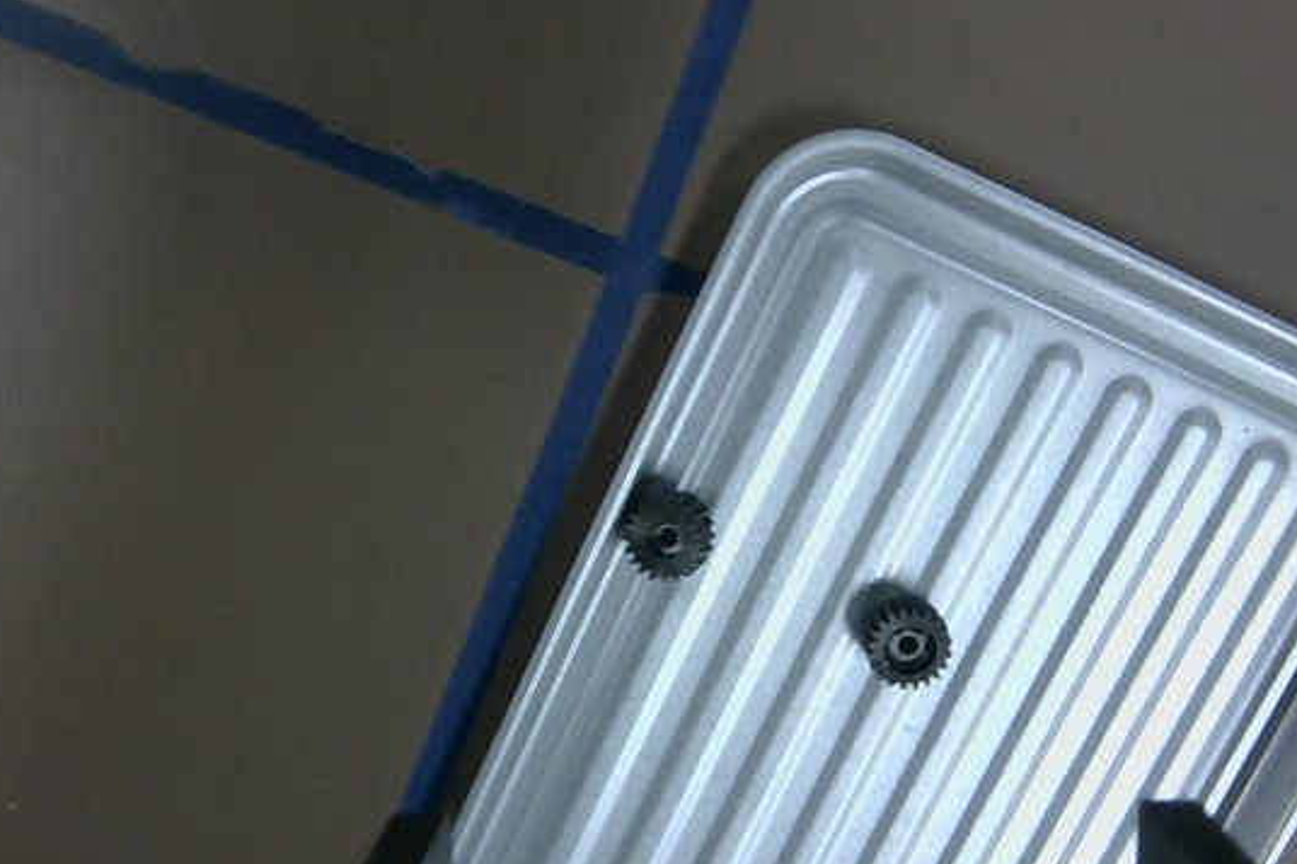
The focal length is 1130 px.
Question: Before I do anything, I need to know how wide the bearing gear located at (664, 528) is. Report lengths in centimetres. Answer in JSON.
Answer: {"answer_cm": 2.4}

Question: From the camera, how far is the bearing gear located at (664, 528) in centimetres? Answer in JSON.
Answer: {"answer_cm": 28.0}

